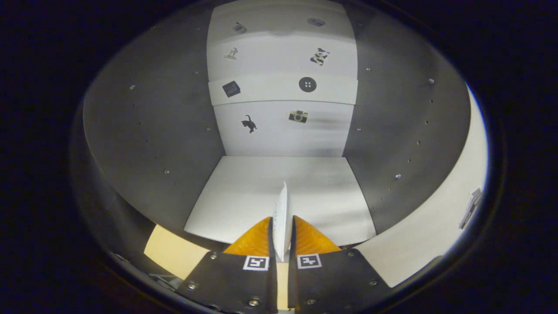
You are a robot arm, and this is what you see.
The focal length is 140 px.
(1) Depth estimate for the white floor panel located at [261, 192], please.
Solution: 28.0 centimetres
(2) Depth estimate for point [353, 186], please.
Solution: 28.3 centimetres
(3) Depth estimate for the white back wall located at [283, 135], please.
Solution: 36.1 centimetres
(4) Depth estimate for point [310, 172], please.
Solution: 32.6 centimetres
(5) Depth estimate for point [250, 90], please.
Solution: 28.6 centimetres
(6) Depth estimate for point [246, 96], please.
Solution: 29.6 centimetres
